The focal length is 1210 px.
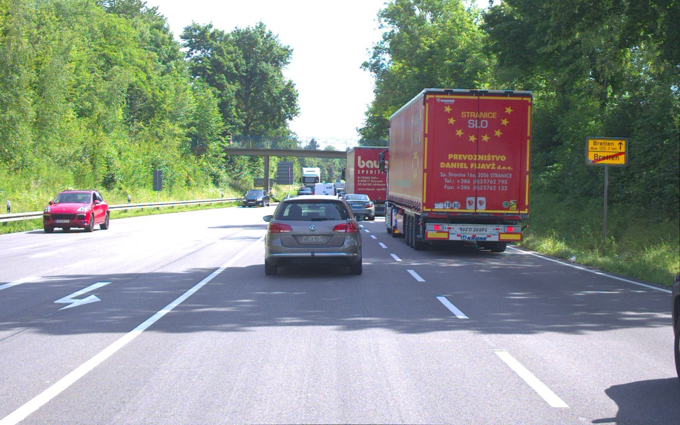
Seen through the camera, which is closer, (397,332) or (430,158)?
(397,332)

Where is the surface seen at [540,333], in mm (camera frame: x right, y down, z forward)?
(2225, 1366, 13323)

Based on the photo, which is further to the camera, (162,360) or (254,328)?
(254,328)

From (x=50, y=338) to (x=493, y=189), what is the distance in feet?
56.1

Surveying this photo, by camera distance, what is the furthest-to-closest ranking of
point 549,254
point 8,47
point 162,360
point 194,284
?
1. point 8,47
2. point 549,254
3. point 194,284
4. point 162,360

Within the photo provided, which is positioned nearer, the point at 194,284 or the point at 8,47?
the point at 194,284

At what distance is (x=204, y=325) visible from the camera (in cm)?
1413

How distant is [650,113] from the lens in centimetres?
4115

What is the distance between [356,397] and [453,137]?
64.1 ft

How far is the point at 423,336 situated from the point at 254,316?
284 cm

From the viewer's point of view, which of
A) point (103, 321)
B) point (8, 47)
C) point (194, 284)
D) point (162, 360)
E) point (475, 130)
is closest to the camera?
point (162, 360)

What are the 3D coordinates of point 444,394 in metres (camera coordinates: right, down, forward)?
(0.82, 1.41, 9.26)

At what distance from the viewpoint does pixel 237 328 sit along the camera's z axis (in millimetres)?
13690

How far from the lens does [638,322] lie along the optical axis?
14474mm

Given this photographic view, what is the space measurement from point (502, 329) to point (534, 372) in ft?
10.4

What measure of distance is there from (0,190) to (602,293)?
48513 mm

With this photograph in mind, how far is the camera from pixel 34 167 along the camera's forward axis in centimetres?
7375

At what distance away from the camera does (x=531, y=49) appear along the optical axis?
49.1 m

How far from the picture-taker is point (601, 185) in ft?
146

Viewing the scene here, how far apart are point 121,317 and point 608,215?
2639 centimetres

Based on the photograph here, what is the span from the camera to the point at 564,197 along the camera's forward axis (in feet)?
162

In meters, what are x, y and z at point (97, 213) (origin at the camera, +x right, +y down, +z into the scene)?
(-9.83, 0.20, 49.70)

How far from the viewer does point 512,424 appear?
813 cm
